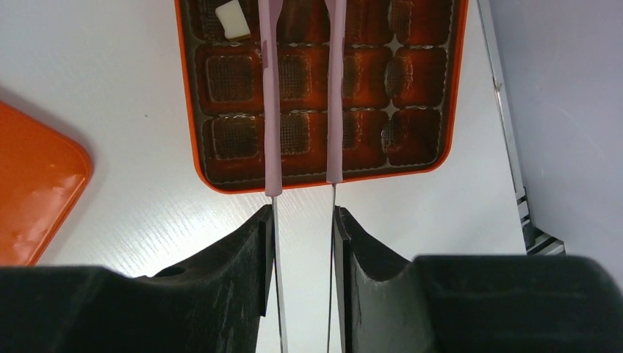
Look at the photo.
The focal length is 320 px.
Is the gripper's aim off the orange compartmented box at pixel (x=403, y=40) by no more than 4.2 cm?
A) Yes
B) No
B
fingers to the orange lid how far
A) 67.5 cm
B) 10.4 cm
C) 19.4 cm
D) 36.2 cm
C
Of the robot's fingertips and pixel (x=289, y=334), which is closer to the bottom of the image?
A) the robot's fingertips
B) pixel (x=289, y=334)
B
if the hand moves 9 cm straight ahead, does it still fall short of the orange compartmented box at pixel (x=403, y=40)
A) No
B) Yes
B
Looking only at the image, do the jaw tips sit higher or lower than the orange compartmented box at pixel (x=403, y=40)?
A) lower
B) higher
A
